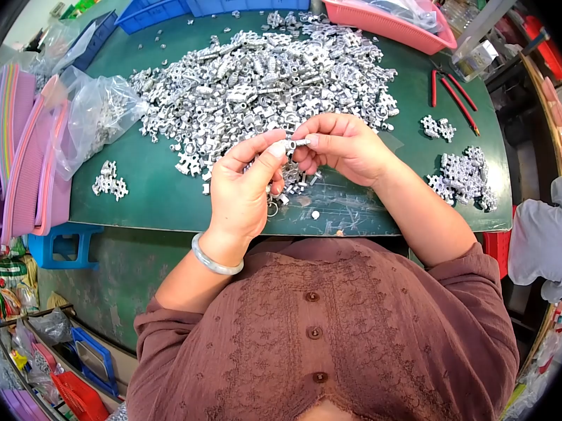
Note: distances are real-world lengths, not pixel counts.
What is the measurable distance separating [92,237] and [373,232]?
1.568m

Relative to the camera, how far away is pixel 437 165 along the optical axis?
0.288m

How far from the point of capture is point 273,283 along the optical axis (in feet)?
0.692

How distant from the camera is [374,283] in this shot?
192 mm

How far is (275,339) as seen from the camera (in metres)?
0.159

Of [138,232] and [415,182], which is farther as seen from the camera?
[138,232]

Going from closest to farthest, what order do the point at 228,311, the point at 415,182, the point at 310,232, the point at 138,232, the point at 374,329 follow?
the point at 374,329 < the point at 228,311 < the point at 415,182 < the point at 310,232 < the point at 138,232

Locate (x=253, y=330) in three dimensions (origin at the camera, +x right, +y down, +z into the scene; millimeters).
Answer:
(-23, 106, 167)

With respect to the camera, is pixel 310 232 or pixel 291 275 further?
pixel 310 232

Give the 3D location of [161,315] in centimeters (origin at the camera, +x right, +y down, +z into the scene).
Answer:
(-14.9, 13.3, 21.7)

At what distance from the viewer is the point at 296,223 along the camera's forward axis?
0.976 ft

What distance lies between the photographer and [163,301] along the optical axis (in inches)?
9.42

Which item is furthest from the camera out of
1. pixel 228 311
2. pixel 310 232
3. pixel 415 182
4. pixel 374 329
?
pixel 310 232

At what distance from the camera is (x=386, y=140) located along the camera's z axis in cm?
29.7

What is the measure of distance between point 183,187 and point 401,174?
11.79 inches

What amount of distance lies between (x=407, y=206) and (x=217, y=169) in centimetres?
22.3

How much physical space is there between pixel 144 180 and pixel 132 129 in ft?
0.365

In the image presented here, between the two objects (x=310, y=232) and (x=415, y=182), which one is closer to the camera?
(x=415, y=182)

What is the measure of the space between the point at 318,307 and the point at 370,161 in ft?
0.508

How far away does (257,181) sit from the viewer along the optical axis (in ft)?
0.622

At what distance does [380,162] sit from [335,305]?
153 millimetres

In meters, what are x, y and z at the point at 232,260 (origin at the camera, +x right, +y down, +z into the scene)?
(-0.053, 0.055, 0.231)

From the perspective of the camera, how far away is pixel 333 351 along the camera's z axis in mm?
151
